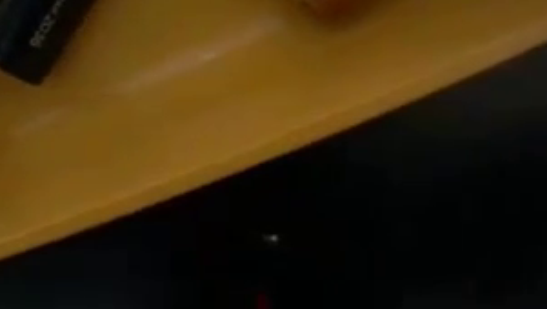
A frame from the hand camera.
the spot at (518,73) depth from viewpoint: 86 millimeters
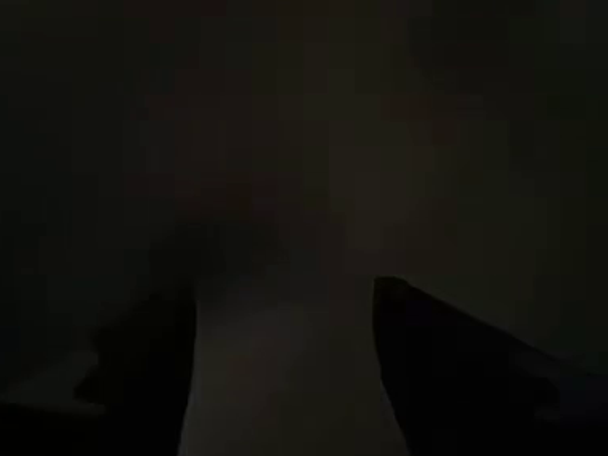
the spot at (247,408) depth from viewpoint: 252 millimeters
